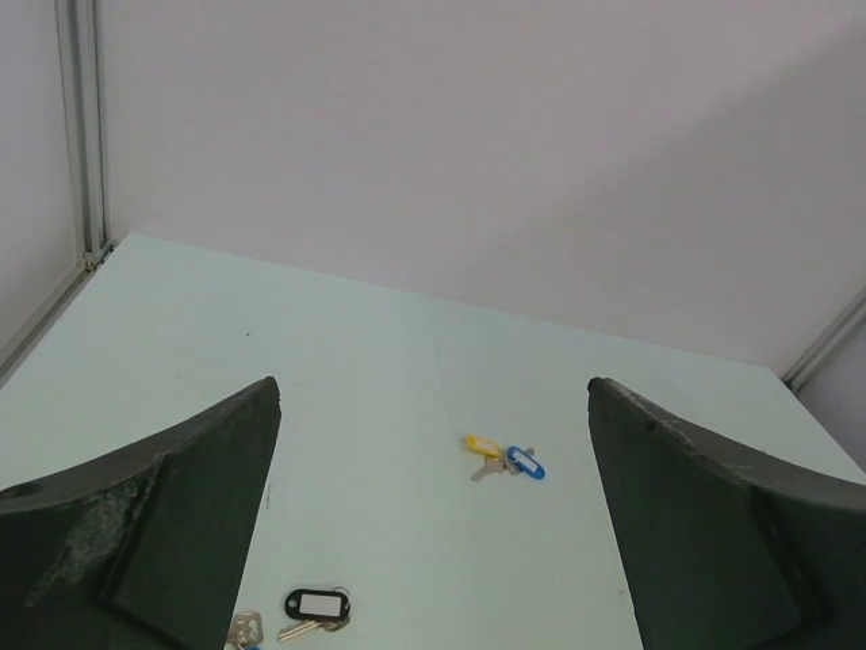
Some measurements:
Question: In the picture, does the silver key @ (494, 466) sit to the left or to the right of the jaws of the gripper?
Answer: right

Question: Going sideways, which direction moves the gripper toward the yellow tag @ (476, 443): right or left?
Answer: right

